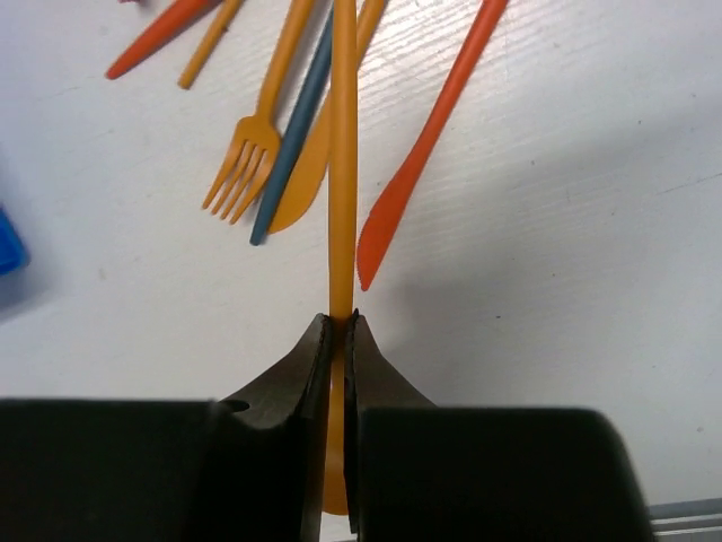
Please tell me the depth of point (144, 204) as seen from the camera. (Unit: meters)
Depth: 0.22 meters.

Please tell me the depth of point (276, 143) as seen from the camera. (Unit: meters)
Depth: 0.20 meters.

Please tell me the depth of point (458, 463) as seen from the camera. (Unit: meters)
Depth: 0.03 meters.

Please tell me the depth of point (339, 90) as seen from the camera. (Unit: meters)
Depth: 0.14 meters.

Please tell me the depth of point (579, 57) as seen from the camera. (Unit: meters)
Depth: 0.17 meters.

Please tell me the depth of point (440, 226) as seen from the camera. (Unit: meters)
Depth: 0.20 meters.

